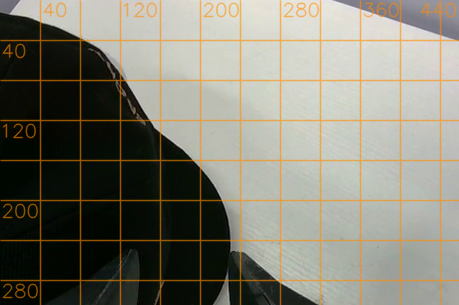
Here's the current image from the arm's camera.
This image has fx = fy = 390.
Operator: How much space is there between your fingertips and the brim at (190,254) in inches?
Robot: 5.5
